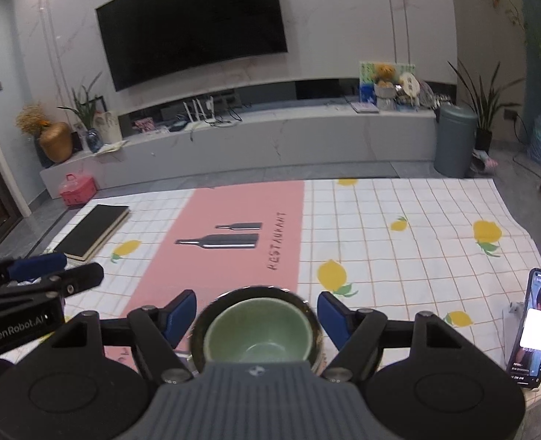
Question: Looking at this photo, what's the depth of the black book seen at x=94, y=231 (cm)?
Answer: 59.9 centimeters.

Question: Compared with the tablecloth seen at x=391, y=240, is point x=432, y=269 closer to the camera?
Answer: Yes.

Question: how far between the shiny metal bowl seen at x=197, y=336 and the tablecloth seen at x=391, y=240
Answer in cm.
Answer: 38.2 centimeters.

Question: Where along the depth axis is the green bowl seen at x=258, y=332, counting from the camera (cm)?
Answer: 26.4 centimeters.

Question: Okay, how far behind the shiny metal bowl seen at x=197, y=336 does point x=232, y=179 sit (cm)?
Answer: 141.2 centimeters.

Question: How far into the scene is point x=254, y=243, counting from the camera (cm)?
Answer: 52.0 centimeters.

